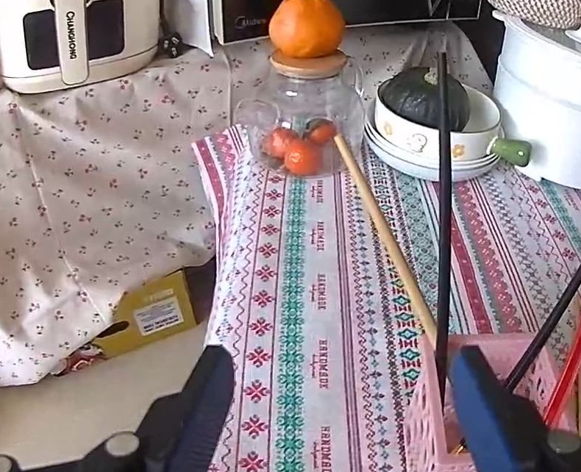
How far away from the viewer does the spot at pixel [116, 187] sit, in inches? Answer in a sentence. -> From the lens, the spot at pixel [116, 187] is about 23.6 inches away.
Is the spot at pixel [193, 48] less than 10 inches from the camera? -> No
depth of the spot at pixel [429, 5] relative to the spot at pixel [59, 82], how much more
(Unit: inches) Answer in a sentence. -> The spot at pixel [429, 5] is farther from the camera than the spot at pixel [59, 82] by 4.9 inches.
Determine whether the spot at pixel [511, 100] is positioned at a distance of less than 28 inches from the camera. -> Yes
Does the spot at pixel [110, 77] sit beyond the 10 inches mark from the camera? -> Yes
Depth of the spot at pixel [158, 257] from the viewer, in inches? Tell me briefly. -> The spot at pixel [158, 257] sits 25.8 inches from the camera.
